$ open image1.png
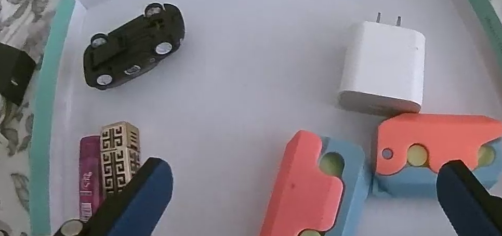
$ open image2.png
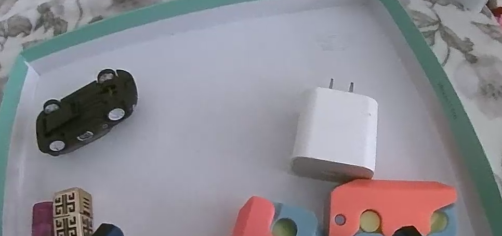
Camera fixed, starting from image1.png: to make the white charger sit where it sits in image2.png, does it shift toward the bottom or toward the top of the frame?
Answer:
toward the bottom
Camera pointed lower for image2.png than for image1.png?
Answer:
no
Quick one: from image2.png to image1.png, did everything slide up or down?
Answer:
up
